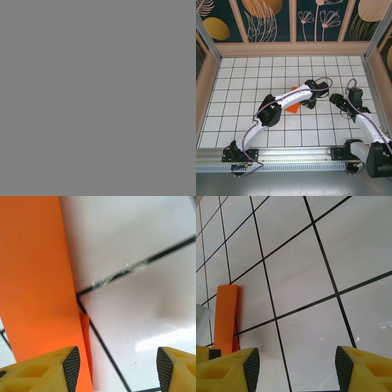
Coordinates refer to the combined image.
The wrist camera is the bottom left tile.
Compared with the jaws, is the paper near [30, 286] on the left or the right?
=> left
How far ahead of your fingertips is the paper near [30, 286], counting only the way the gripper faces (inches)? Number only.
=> 2.0
